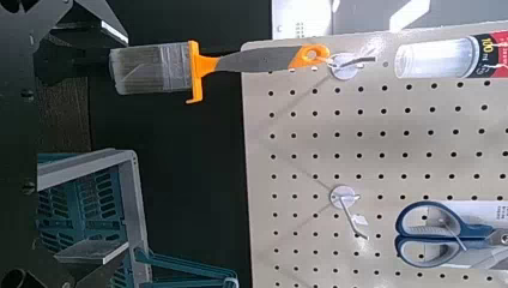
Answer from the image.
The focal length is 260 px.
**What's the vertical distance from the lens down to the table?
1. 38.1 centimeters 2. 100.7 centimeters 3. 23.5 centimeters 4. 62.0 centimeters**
1

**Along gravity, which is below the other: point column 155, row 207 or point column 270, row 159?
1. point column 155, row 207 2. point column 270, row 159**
1

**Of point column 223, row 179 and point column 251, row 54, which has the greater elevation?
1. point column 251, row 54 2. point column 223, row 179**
1

